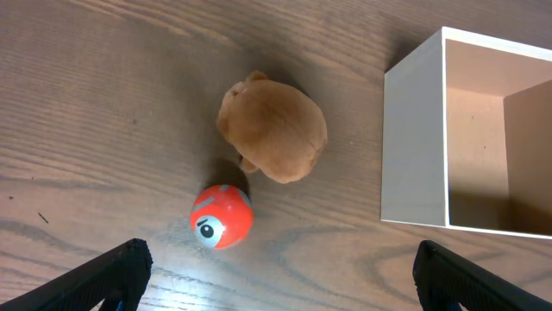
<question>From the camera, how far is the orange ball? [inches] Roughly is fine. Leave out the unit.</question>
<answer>9</answer>
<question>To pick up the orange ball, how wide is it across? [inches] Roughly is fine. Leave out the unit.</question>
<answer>2</answer>
